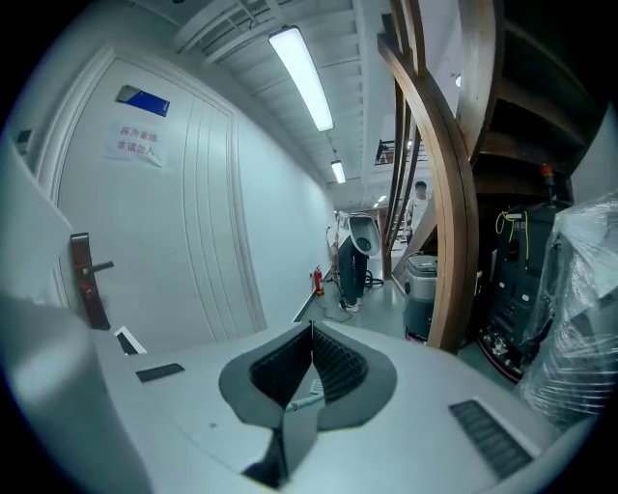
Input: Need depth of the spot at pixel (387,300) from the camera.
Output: 2.18 m.
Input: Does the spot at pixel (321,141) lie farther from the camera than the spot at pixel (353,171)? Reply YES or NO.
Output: NO.
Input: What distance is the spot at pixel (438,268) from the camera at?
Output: 0.75 m.
